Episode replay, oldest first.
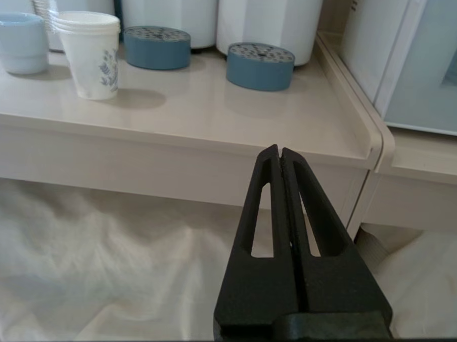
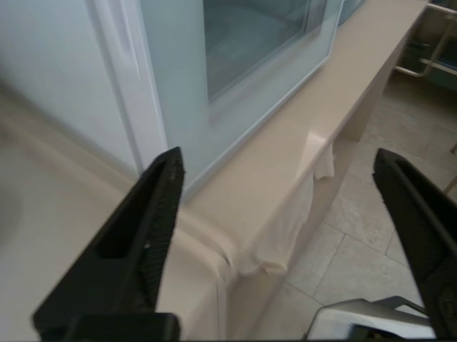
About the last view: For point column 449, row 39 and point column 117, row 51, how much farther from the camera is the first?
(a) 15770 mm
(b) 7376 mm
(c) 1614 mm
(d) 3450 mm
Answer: c
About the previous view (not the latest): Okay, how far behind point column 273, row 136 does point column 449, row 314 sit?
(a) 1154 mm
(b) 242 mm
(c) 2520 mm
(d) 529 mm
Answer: b
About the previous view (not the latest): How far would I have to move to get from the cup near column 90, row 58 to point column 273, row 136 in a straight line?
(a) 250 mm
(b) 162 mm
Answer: a
